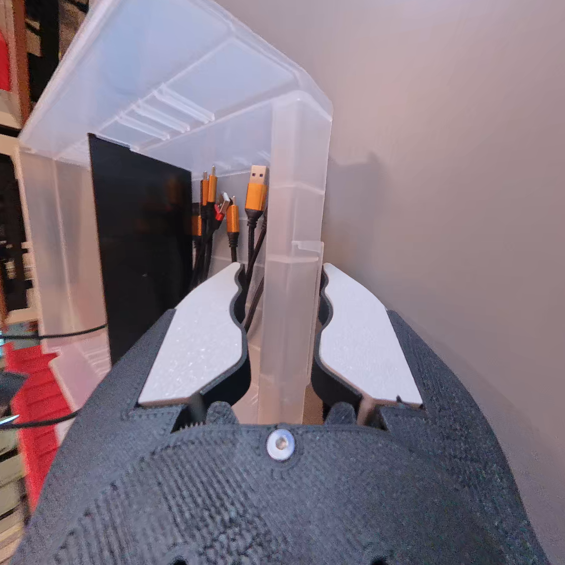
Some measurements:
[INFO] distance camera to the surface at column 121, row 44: 3.2 inches
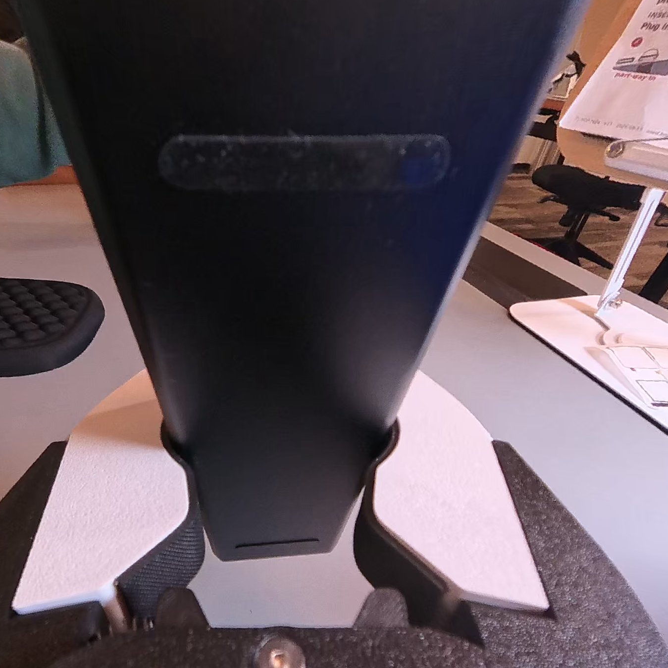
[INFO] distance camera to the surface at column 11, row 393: 9.9 inches
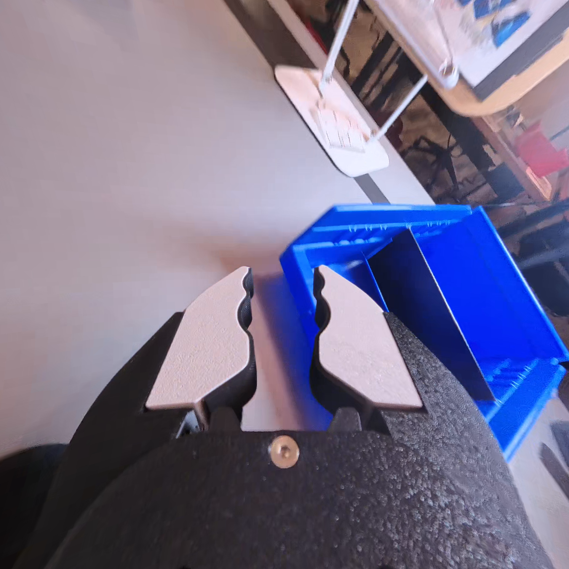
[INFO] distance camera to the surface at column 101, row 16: 11.0 inches
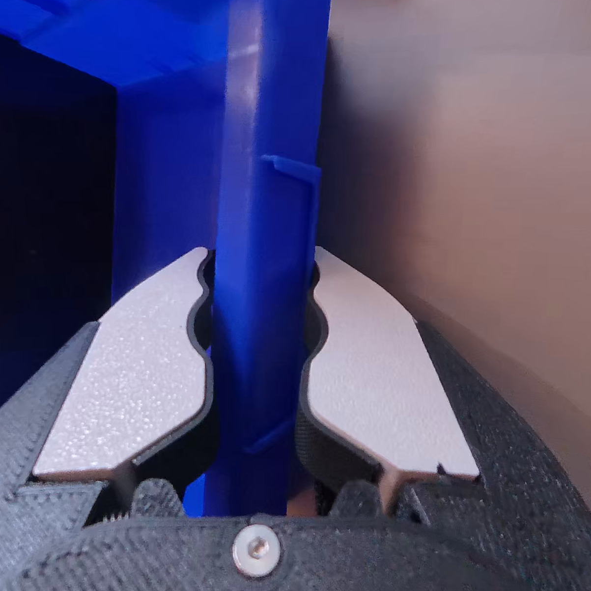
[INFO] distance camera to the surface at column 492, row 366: 4.7 inches
